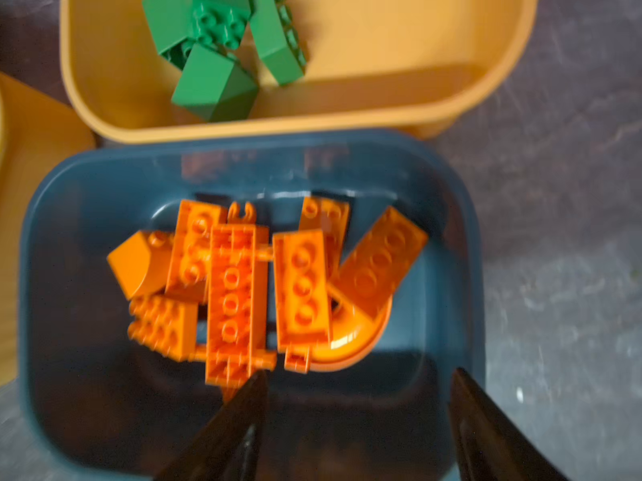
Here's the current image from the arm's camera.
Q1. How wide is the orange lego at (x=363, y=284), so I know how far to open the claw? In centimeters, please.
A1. 3.3 centimeters

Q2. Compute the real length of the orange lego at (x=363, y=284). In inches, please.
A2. 2.5 inches

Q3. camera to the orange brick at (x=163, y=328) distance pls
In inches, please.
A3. 7.1 inches

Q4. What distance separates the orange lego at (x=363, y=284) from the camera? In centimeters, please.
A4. 15.2 centimeters

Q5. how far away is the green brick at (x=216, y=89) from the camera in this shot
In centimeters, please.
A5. 17.0 centimeters

